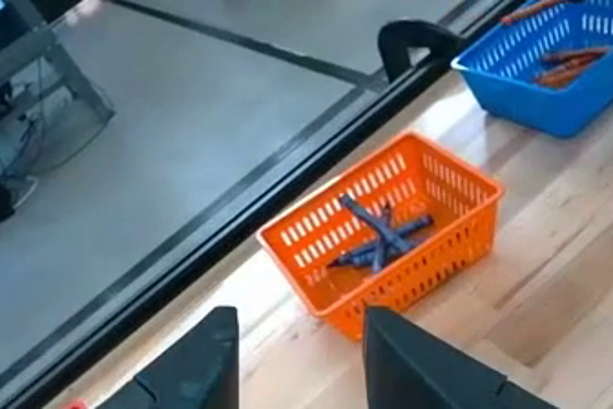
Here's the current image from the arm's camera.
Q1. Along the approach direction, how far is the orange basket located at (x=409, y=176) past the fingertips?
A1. 37.8 centimetres

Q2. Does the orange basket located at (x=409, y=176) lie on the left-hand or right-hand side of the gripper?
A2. right

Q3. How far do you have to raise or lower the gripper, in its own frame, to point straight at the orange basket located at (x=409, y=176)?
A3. down by 6.5 centimetres

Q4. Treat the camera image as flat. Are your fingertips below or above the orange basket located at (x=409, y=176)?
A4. below

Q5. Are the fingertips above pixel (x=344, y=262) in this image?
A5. no

